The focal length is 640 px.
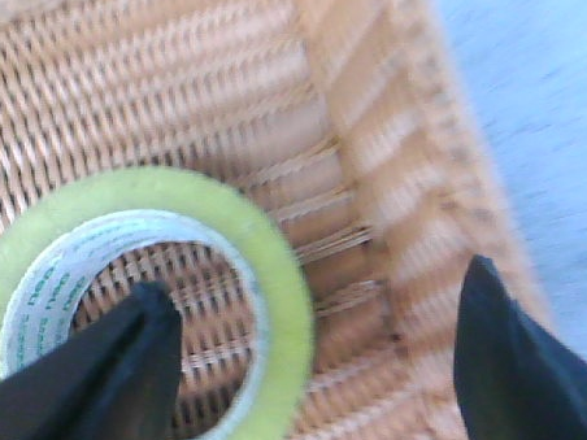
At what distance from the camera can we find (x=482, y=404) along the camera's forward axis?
0.340ft

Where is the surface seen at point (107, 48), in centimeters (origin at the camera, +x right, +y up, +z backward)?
(-7.6, 7.0, -26.5)

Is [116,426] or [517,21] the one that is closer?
[116,426]

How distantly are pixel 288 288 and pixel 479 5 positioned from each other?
0.17 m

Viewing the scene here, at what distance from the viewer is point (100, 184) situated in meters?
0.22

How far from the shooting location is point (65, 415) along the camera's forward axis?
79mm

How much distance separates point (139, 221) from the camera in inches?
8.50

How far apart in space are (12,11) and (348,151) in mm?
150

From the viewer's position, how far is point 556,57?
0.29 meters

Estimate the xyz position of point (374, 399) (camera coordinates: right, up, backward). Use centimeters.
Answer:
(3.2, -7.1, -25.6)

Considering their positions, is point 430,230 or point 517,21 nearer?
point 430,230

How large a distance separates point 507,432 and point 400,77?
0.15 m

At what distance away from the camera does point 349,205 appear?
26.1cm

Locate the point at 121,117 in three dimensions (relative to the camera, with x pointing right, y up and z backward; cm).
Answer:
(-6.9, 4.1, -26.0)

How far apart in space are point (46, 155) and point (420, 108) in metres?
0.15

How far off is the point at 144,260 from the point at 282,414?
8.8cm

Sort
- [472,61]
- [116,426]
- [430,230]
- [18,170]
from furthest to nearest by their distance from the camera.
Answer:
[472,61]
[18,170]
[430,230]
[116,426]

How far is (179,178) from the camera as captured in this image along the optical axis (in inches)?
8.54

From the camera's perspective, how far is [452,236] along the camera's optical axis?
0.21 m

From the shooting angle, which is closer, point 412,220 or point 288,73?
point 412,220

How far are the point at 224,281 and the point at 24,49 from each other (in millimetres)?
124

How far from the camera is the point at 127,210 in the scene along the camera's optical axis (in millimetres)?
216

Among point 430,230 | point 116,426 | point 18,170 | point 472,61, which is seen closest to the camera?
point 116,426
